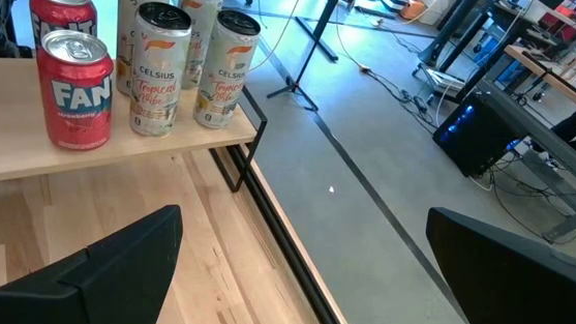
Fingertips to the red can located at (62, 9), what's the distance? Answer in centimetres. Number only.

39.6

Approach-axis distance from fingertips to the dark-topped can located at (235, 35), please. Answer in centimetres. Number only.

31.9

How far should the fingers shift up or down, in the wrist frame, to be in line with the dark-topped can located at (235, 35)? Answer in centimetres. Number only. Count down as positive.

-5.7

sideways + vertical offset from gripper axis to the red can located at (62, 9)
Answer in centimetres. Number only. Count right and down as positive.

(-24.8, -8.4)

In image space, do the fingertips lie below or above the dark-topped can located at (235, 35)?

below

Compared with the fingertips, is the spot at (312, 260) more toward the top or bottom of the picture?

bottom

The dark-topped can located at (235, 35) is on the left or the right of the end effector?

left

